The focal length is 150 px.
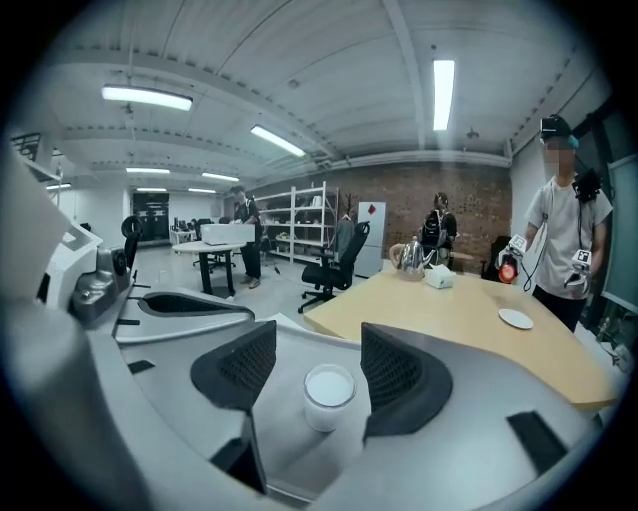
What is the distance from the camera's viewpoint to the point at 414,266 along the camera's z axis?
766 mm

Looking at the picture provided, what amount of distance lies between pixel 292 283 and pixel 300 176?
3171 mm

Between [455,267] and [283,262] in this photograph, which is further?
[283,262]

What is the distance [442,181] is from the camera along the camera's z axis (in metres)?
2.25

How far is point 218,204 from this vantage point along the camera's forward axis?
491.0 centimetres

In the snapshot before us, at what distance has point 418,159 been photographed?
2.29 m

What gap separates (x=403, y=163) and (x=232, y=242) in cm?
344.8

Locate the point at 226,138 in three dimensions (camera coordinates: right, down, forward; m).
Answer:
(-1.928, -2.426, 2.380)

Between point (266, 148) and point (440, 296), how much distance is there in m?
4.03

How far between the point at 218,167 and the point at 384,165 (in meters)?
4.68

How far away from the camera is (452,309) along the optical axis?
1.443 feet

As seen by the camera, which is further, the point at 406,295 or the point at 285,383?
the point at 406,295

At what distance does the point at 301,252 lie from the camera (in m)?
4.13

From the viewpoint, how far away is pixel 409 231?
9.160ft

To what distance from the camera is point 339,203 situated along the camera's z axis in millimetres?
3576

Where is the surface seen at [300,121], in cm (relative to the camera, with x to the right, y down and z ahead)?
(-31.8, -228.5, 206.6)

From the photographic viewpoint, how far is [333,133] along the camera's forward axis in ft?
7.93

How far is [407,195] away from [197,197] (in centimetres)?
657.0

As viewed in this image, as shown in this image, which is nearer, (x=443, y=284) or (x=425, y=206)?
(x=443, y=284)

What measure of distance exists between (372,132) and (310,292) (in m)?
2.97

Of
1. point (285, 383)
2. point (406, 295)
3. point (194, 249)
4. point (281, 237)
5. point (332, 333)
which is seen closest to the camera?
point (285, 383)

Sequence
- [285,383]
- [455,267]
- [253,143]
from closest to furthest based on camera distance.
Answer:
1. [285,383]
2. [455,267]
3. [253,143]

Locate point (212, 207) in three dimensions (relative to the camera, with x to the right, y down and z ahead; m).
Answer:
(-3.975, -1.780, 4.833)
